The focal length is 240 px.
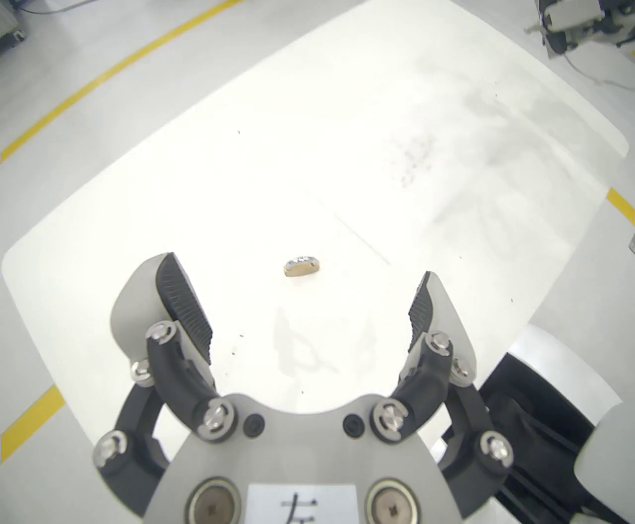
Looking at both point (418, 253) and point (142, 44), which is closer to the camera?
point (418, 253)

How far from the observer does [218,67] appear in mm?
1369

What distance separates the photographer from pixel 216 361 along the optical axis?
29.2 centimetres

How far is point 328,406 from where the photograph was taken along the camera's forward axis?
284 millimetres

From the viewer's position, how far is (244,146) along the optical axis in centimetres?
36.6

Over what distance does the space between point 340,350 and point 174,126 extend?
0.428 meters

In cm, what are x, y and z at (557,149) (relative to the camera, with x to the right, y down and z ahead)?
(43.8, -19.7, 38.0)

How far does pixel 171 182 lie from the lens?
0.349m

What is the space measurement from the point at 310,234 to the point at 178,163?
9.22 inches

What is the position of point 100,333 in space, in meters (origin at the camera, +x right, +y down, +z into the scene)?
(-0.272, 0.093, 0.296)

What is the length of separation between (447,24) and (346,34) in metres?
0.224

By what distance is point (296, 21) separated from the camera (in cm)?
143.9

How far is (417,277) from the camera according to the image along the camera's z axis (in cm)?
32.3

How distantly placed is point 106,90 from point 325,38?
1735 millimetres

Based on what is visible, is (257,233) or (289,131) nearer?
(257,233)

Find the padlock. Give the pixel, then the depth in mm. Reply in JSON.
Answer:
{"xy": [300, 265], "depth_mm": 293}

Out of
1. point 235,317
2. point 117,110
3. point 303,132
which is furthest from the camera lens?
point 117,110

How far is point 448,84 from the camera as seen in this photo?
1.314ft
